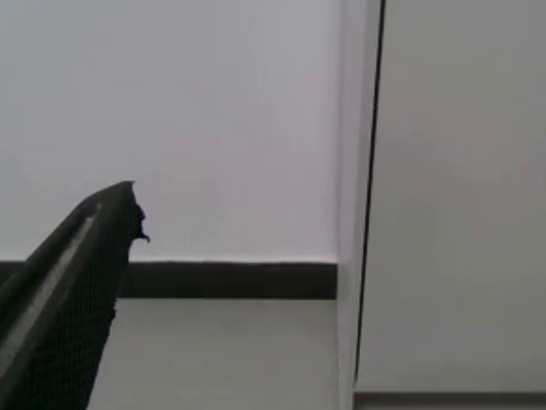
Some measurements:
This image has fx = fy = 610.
As the crow flies, pixel 477,94 to the floor at pixel 192,386 is 52.9 centimetres.
Comparing the floor at pixel 192,386 with pixel 477,94, the object at greater depth is the floor at pixel 192,386.
The distance from the camera to pixel 420,369 is 56.9 centimetres.
The estimated depth of pixel 489,237 from the camera is 46.3 centimetres.
The straight-line distance between pixel 489,237 and pixel 420,369 is 17.3 centimetres.
Pixel 258,368 is at a depth of 76.9 centimetres.
The distance from the camera to pixel 466,8 comes out to 35.3 centimetres.
A straight line from pixel 179,150 to pixel 258,368 would be 29.1 centimetres long.
